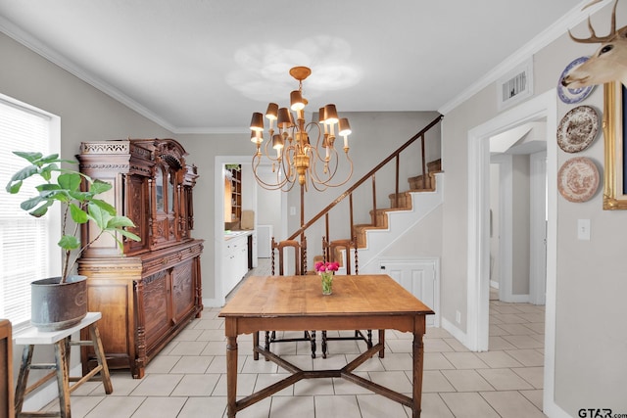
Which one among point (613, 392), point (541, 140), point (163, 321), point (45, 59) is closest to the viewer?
point (613, 392)

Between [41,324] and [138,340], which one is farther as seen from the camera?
[138,340]

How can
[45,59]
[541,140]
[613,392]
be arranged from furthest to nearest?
[541,140] → [45,59] → [613,392]

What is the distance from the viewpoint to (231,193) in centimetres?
631

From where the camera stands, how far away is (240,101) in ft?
11.2

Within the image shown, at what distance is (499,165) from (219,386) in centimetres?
474

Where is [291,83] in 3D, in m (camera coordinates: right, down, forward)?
(-0.21, -1.18, 2.92)

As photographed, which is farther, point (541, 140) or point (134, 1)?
point (541, 140)

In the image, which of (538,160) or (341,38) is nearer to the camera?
(341,38)

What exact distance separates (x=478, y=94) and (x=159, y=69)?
9.71ft

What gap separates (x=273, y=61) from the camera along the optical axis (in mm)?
2496

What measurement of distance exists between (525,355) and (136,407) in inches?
133

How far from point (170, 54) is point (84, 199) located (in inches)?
49.4

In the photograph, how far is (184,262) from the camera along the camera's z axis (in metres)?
3.71

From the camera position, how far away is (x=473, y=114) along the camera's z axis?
3.11m

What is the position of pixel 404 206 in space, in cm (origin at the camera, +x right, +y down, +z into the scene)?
(121, -4, 413)

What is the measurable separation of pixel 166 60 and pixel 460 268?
3.42 meters

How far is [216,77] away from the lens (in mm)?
2816

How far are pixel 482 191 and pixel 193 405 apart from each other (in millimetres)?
3082

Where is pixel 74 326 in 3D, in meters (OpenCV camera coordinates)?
(-1.57, 0.78, 2.04)

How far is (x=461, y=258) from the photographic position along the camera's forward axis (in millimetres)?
3303

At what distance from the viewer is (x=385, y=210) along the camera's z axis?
385 cm

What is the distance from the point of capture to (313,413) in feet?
6.96
